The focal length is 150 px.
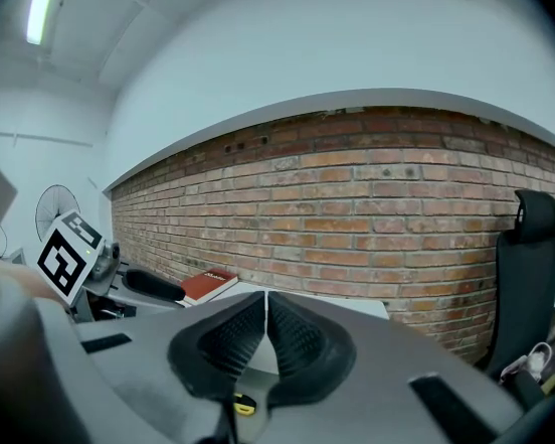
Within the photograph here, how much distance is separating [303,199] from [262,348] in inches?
17.53

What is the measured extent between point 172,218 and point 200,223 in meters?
0.265

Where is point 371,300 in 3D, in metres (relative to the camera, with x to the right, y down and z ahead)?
(0.329, 0.278, 0.461)

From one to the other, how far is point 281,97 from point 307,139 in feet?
0.572

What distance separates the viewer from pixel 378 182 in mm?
434

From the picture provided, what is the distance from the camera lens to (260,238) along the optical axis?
60.2cm

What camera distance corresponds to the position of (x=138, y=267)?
17.2cm

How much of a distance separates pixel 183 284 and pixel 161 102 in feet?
3.437

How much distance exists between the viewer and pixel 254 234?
609mm

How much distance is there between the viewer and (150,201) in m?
0.915

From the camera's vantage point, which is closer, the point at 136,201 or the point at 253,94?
the point at 253,94

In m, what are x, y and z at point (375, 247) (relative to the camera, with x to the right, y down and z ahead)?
(0.323, 0.086, 0.455)

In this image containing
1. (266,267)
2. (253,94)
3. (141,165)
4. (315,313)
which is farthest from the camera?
(141,165)

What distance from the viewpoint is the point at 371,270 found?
18.24 inches

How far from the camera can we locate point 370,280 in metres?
0.466

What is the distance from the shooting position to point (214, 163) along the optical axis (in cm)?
65.9

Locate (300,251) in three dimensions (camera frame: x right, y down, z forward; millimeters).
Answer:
(82, 107, 549)

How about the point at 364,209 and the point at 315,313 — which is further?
the point at 364,209

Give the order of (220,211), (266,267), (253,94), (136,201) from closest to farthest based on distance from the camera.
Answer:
(253,94) < (266,267) < (220,211) < (136,201)

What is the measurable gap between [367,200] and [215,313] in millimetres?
513

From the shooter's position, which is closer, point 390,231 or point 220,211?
point 390,231

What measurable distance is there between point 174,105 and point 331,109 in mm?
784

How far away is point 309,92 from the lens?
0.354m
